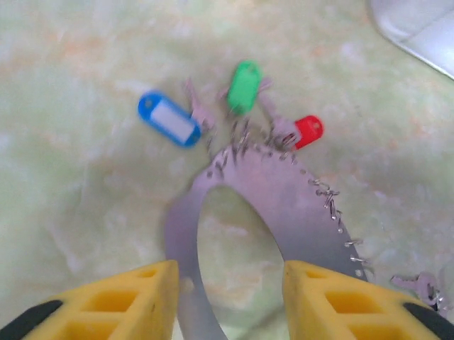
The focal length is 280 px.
Taking its longest dimension, the green-tagged key at (x=245, y=86) measures about 4.6 centimeters.
The green-tagged key at (x=245, y=86) has a depth from the camera of 21.6 centimeters.
The breadth of the green-tagged key at (x=245, y=86) is about 2.2 centimeters.
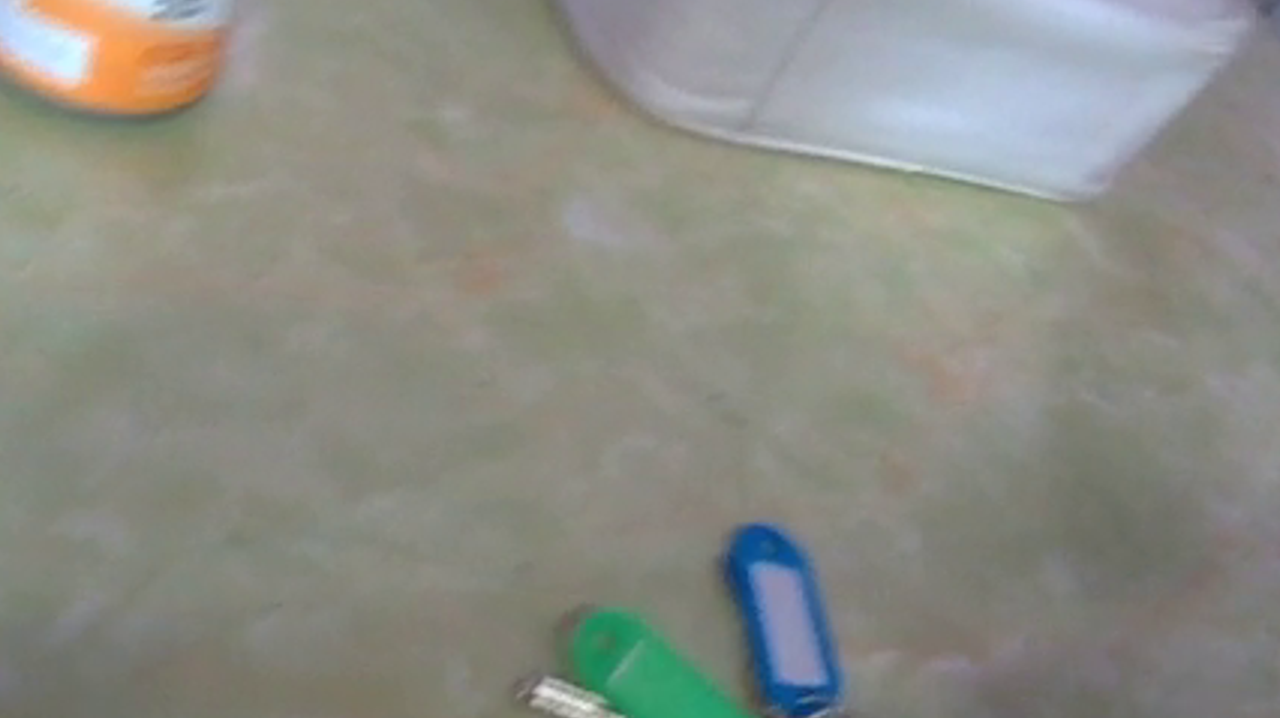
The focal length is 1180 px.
Taking its longest dimension, the blue tag at (x=767, y=566) measures about 4.6 centimeters.
The blue tag at (x=767, y=566) has a depth from the camera of 27.0 centimeters.
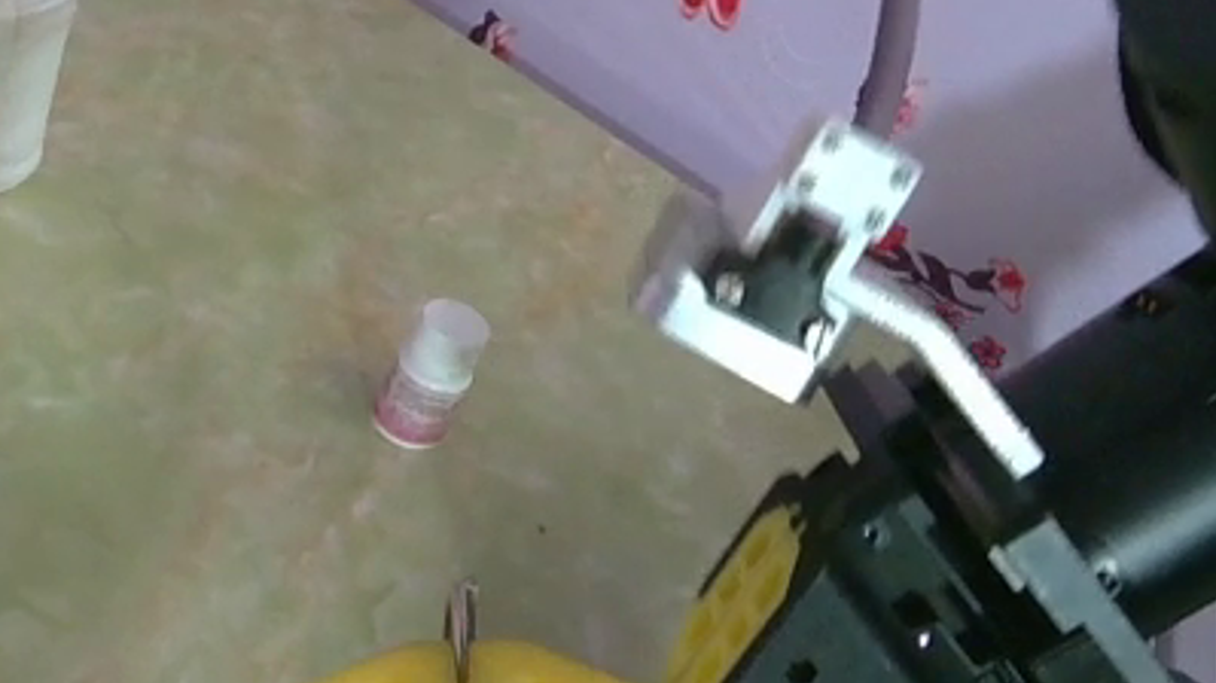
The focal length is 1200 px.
Taking its longest dimension, the small white-capped bottle at (x=425, y=391) measures about 5.7 centimeters.
The small white-capped bottle at (x=425, y=391) has a depth from the camera of 42.1 centimeters.
